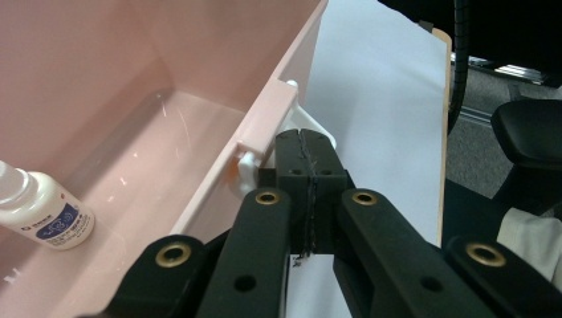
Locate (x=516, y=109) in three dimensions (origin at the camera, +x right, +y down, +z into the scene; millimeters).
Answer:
(280, -60, 340)

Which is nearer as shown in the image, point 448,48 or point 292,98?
point 292,98

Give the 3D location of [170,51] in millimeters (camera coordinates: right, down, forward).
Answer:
(-92, -90, 239)

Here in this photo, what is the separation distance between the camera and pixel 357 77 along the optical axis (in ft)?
1.016

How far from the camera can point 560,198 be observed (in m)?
0.394

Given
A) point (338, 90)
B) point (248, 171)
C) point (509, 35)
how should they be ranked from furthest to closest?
point (509, 35) → point (338, 90) → point (248, 171)

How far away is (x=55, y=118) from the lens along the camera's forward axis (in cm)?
19.5

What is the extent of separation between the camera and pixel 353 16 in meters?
0.382

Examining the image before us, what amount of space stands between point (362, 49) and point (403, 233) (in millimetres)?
322

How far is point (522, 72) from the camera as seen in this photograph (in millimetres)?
1352

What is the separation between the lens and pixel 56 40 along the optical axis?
0.589ft

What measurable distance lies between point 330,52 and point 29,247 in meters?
0.321

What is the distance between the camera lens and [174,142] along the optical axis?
241 mm

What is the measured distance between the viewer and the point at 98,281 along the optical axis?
0.176 metres

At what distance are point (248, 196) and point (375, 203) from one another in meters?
0.033

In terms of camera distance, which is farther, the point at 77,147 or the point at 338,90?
the point at 338,90

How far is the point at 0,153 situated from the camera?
171 millimetres

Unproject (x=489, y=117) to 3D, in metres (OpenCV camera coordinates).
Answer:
(0.886, -0.178, 1.211)

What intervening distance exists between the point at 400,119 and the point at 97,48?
0.262 m

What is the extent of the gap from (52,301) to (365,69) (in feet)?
1.079

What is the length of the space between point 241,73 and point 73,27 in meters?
0.114

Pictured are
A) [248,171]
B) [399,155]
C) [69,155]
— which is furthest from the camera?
[399,155]

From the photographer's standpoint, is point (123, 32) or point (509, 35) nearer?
point (123, 32)
